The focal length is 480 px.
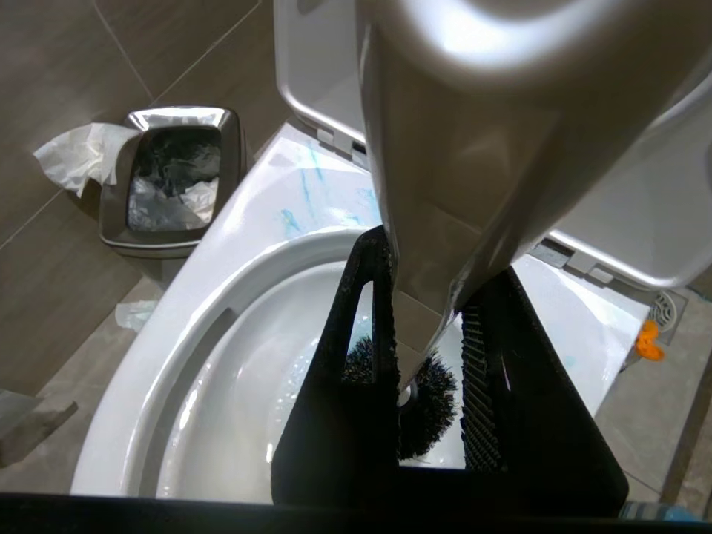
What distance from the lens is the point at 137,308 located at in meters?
0.885

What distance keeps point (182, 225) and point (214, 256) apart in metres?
0.249

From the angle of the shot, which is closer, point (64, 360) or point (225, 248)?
point (225, 248)

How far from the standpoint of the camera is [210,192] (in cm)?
74.4

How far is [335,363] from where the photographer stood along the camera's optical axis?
0.083 metres

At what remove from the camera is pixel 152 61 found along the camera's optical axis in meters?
0.684

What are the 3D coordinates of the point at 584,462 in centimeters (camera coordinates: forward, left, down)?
(6.7, -3.3, 2.8)

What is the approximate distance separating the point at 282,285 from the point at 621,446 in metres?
0.638

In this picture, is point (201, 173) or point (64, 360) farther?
point (64, 360)

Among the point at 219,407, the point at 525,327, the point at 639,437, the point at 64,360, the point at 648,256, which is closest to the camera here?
the point at 525,327

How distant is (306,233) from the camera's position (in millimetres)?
463

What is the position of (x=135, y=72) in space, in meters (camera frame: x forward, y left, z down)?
(0.671, 0.306, -0.271)

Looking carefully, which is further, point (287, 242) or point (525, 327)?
point (287, 242)

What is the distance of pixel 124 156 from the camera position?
2.050 feet

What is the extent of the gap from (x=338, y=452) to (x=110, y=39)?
0.702m

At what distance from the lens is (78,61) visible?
0.596m

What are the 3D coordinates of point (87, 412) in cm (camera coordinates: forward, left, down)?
(82.6, 45.7, 24.8)

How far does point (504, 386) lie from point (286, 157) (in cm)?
44.7

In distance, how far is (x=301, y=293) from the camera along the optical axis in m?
0.525

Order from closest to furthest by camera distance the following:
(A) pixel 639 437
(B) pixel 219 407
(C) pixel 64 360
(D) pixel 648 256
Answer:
1. (D) pixel 648 256
2. (B) pixel 219 407
3. (A) pixel 639 437
4. (C) pixel 64 360

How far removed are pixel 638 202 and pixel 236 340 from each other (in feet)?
1.273

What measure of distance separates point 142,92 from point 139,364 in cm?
45.0

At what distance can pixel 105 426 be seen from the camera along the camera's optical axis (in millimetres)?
403
